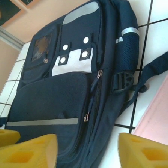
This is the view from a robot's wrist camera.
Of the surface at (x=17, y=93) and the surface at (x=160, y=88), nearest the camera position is the surface at (x=160, y=88).
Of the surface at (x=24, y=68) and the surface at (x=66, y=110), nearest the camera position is the surface at (x=66, y=110).
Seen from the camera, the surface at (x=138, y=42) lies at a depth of 25.6 cm.
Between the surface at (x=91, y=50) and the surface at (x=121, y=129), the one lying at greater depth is the surface at (x=91, y=50).
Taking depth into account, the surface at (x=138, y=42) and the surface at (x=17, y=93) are 32.7 cm apart.
